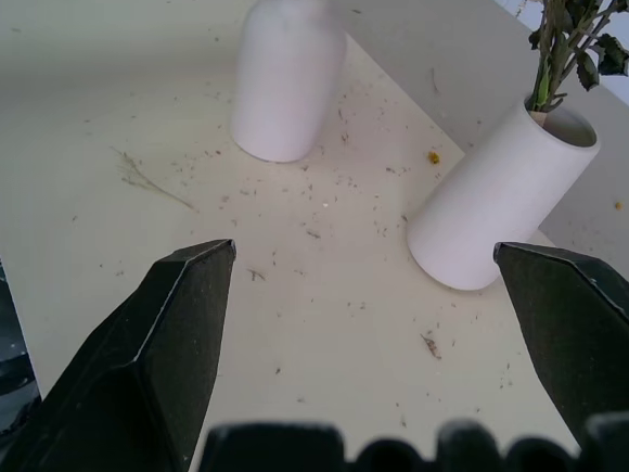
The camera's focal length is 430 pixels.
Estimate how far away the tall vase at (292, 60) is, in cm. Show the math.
Actual size: about 7.2 cm
Edges: (240, 51), (339, 69)
Apparent size = sqrt((339 - 240)^2 + (69 - 51)^2) = 101 px
Distance from the camera = focal length * actual size / apparent size = 430 * 7.2 / 101 = 30.7 cm
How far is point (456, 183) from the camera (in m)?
0.294
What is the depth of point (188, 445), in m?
0.070
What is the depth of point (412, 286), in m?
0.321
